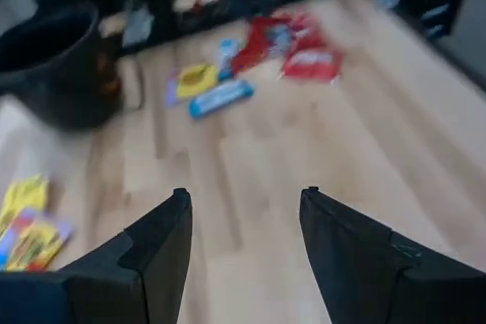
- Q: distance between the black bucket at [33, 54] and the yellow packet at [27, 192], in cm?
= 22.9
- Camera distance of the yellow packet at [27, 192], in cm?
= 44.0
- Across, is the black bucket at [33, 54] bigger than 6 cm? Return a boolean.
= true
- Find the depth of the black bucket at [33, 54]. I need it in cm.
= 52.3
